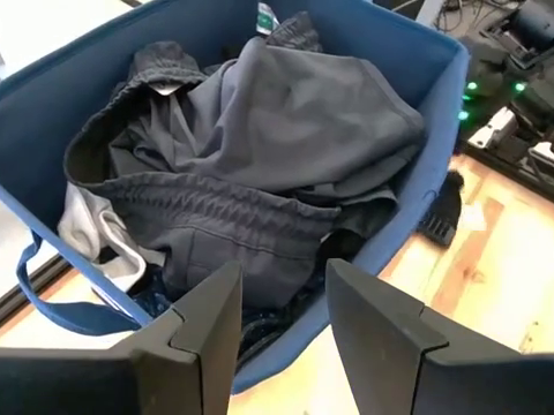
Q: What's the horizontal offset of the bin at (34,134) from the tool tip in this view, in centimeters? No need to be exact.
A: 19 centimeters left
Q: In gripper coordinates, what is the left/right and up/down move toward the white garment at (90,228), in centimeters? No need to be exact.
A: 14 centimeters left; 6 centimeters down
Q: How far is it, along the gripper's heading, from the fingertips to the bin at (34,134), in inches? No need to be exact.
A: ~9 inches
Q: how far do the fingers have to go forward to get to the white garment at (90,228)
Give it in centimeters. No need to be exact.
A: ~18 centimeters
